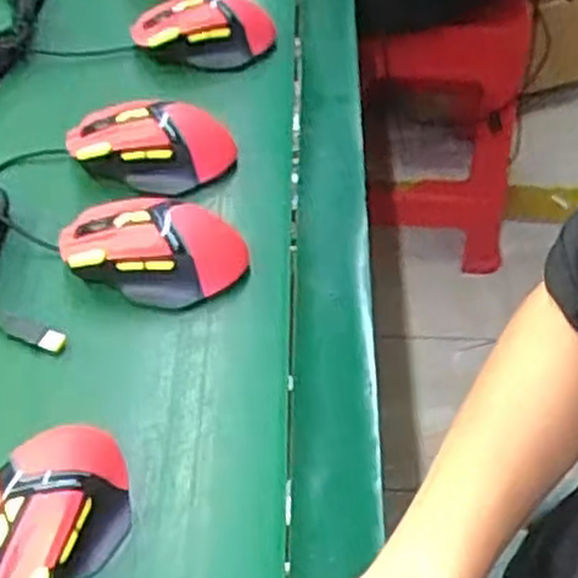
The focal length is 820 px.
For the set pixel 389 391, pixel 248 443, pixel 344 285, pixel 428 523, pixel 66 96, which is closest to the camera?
pixel 428 523

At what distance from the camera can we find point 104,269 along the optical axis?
52.1 cm

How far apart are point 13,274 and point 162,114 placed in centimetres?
15.1

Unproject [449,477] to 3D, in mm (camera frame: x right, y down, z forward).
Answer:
(79, 93, 401)

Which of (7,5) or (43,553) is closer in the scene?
(43,553)

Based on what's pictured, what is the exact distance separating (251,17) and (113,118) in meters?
0.168

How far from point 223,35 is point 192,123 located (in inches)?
4.78

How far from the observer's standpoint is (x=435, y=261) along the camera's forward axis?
1.459 metres

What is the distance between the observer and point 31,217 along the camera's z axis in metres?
0.563

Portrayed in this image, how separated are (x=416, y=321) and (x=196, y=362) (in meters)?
0.946

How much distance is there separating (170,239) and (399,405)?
83.9cm

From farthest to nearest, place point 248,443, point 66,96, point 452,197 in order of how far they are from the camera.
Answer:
point 452,197 > point 66,96 > point 248,443

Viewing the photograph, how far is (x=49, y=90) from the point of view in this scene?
26.70 inches

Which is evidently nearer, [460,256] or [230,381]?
[230,381]

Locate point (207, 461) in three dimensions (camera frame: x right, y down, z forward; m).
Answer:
(-0.047, 0.100, 0.471)

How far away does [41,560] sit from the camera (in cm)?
39.1

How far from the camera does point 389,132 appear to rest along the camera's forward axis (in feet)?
4.923

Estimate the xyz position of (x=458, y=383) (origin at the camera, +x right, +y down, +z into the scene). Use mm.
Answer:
(283, 159, 1373)

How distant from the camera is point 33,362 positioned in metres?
0.507

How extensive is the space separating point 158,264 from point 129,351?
0.187 feet

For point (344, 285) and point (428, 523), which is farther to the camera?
point (344, 285)

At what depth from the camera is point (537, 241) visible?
1597 millimetres

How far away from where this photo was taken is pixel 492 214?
150.8 cm
